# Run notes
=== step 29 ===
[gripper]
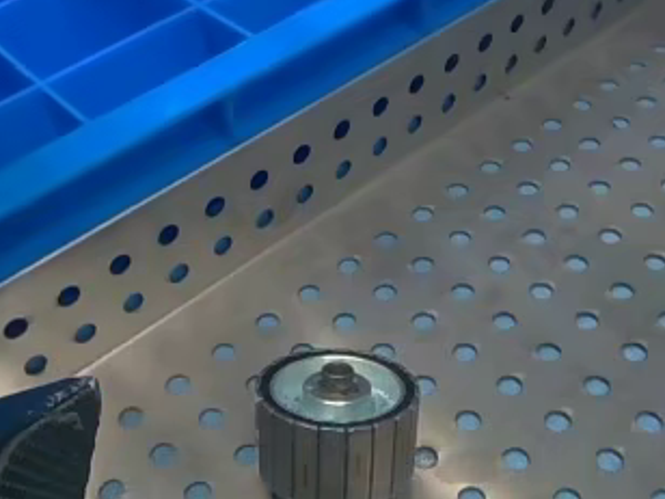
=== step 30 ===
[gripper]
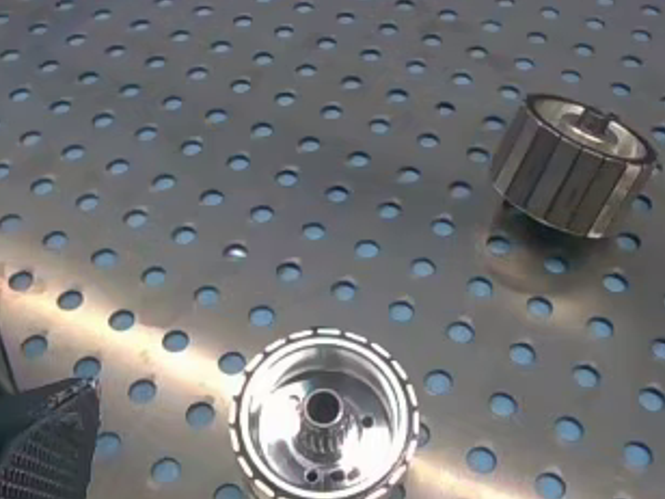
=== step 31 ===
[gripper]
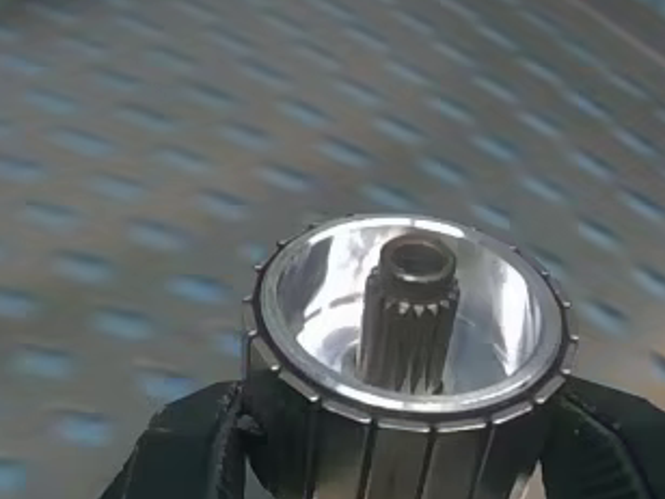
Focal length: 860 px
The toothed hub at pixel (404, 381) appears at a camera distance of 9.1cm.
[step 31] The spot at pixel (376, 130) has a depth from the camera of 20.7cm.
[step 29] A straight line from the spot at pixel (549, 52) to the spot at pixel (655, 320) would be 12.5cm long.
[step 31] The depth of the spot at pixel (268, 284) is 9.6cm.
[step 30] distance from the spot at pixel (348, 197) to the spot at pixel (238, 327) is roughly 6.4cm
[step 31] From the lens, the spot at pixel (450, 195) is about 19.6cm away.
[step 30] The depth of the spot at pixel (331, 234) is 28.1cm.
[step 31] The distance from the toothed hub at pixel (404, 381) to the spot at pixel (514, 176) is 12.2cm.
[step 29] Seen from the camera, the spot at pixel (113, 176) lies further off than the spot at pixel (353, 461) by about 3.6cm.
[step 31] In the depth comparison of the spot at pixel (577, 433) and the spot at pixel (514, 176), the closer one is the spot at pixel (577, 433).
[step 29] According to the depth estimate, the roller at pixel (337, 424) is 19.3cm from the camera.
